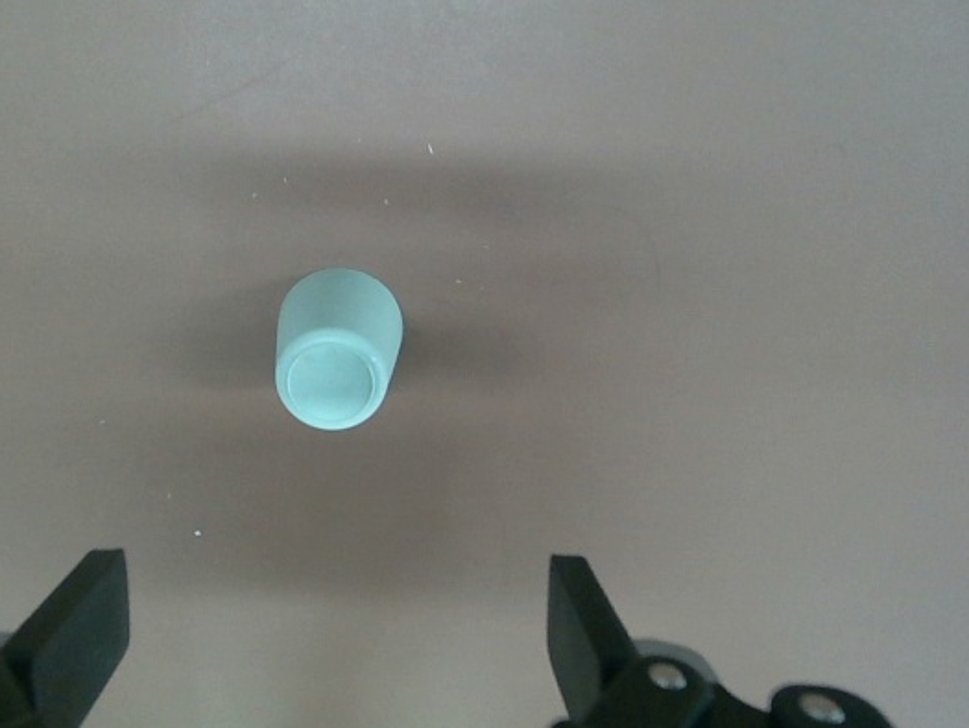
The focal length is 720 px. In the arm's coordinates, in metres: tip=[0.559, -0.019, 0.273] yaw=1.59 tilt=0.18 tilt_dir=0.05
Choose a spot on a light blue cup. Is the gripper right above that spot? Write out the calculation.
Light blue cup: pixel (340, 326)
Going straight down, the gripper lands at: (366, 279)
Gap right in the picture: about -0.012 m
Gap up in the picture: about -0.008 m
Picture right, in the arm's axes = (cos(yaw), sin(yaw)) = (cos(1.59), sin(1.59)) = (-0.019, 1.000)
Picture up, in the arm's axes = (-sin(yaw), cos(yaw)) = (-1.000, -0.019)
Move = gap right * picture right + gap up * picture up = -0.012 * (-0.019, 1.000) + (-0.008) * (-1.000, -0.019) = (0.008, -0.012) m
New position = tip + move = (0.559, -0.019) + (0.008, -0.012) = (0.567, -0.031) m
Distance to move = sqrt(0.008^2 + (-0.012)^2) = 0.014 m
Lined up (within 0.02 m)? 0.014 < 0.02, so yes
